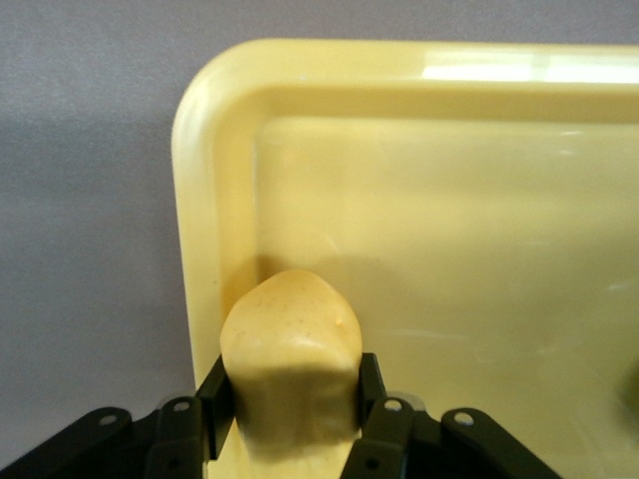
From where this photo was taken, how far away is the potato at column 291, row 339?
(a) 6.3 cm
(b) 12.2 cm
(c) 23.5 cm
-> b
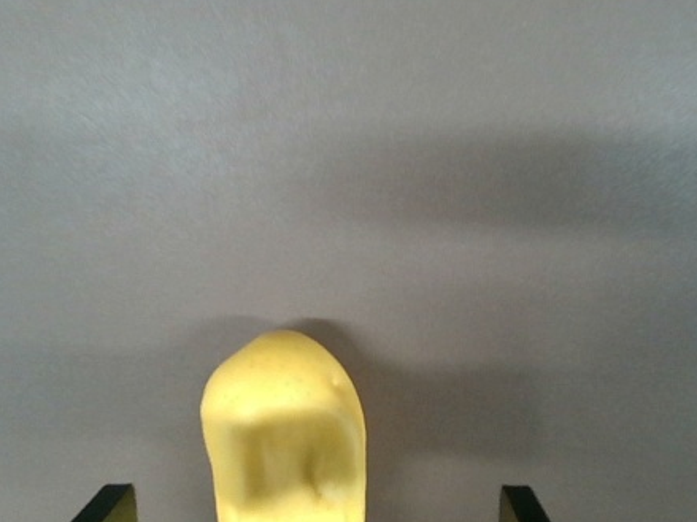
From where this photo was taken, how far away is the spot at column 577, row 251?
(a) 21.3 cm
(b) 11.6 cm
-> a
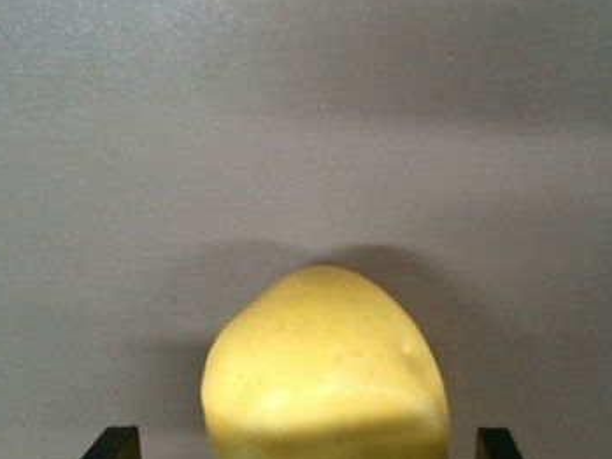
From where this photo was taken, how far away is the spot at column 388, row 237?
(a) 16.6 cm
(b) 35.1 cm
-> a
